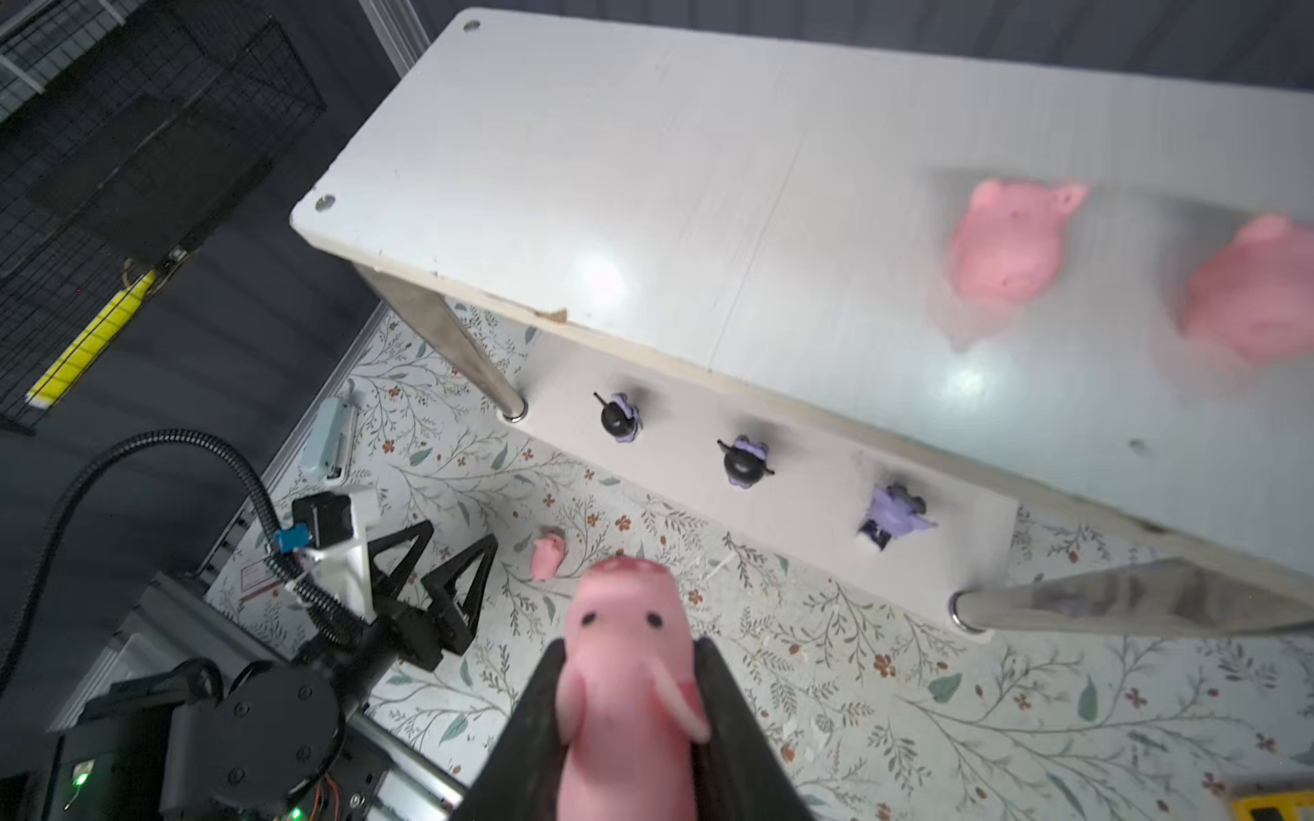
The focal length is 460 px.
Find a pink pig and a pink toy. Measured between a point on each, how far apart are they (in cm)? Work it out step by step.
Pink pig: pixel (632, 716), depth ≈ 7.4 cm
Pink toy: pixel (1010, 229), depth ≈ 15.9 cm
Gap in the image plane ≈ 16.6 cm
Depth gap = 15.9 − 7.4 = 8.5 cm
Straight-line distance = √(gap in the image plane² + depth gap²) = √(16.6² + 8.5²) = 18.6 cm
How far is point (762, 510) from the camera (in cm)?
43.3
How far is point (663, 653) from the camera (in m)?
0.079
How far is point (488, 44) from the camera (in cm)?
30.6
